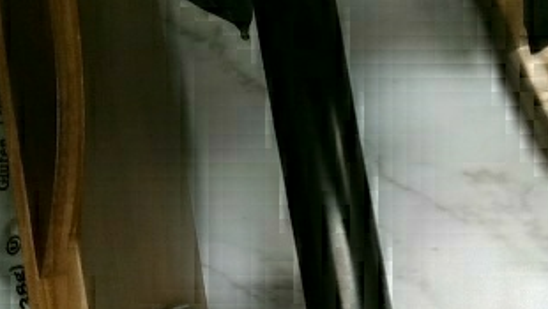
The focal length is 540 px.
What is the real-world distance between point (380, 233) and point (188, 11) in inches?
4.69

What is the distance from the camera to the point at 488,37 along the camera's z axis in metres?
0.21

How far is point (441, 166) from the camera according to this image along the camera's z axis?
0.21 m

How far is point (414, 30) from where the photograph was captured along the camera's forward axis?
21.5cm

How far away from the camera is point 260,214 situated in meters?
0.22

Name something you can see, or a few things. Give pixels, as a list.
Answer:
- handle (322, 156)

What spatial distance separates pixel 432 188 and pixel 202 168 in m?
0.09

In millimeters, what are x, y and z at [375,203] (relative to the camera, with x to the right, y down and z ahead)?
(40, 20, 215)

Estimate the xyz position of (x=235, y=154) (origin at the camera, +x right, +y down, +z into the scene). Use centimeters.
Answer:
(-1.5, 0.0, 22.1)

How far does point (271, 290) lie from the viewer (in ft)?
0.71

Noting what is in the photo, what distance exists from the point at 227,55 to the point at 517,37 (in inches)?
4.35

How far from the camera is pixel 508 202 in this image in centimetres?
21.0

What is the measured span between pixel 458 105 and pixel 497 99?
1.5cm

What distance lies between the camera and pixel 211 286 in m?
0.22

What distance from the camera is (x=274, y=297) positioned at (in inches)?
8.56
